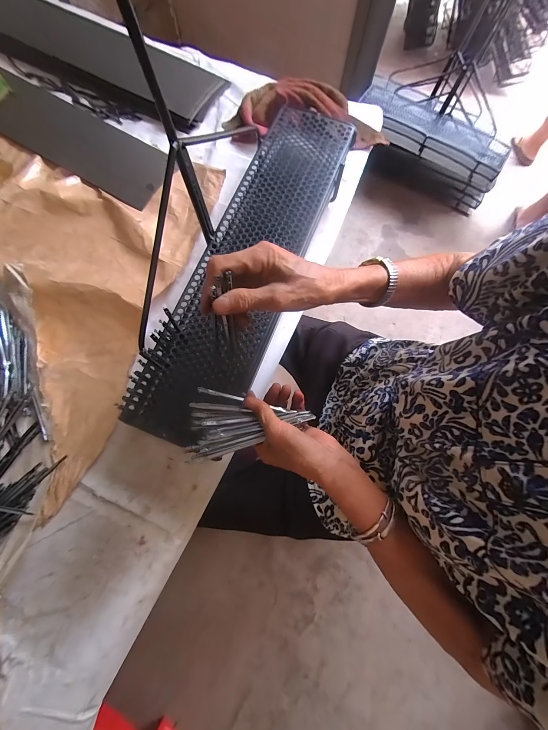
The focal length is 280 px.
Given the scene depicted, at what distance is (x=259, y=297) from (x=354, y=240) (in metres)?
1.210

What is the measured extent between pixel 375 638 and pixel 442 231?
1.708 m

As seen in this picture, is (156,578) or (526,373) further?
(156,578)

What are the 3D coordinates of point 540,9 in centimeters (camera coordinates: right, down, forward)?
(137.6, -183.5, 142.3)

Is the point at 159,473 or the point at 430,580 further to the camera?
the point at 159,473

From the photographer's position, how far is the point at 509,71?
1.615m

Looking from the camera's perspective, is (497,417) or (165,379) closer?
(497,417)

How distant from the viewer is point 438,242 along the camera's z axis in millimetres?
1385

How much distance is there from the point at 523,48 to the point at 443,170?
1188 mm

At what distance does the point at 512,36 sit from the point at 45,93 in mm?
2356

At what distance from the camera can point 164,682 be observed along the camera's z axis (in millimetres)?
896

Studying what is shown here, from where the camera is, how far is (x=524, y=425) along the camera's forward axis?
0.624ft

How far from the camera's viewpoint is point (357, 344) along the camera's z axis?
53.3cm

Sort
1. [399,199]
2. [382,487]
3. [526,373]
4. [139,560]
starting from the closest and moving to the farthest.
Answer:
[526,373] < [382,487] < [139,560] < [399,199]

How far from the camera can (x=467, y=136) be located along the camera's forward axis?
1.142 meters

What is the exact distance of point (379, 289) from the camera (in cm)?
33.4

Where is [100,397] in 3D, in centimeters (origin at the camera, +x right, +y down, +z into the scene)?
(-29.4, 5.5, 46.6)

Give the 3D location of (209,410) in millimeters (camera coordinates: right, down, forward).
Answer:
(-83, 59, 355)

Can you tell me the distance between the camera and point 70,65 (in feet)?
2.047

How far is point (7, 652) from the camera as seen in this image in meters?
0.378

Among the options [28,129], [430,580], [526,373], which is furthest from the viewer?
[28,129]

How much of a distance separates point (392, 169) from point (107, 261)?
131.0 centimetres

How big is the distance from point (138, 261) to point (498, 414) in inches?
22.44
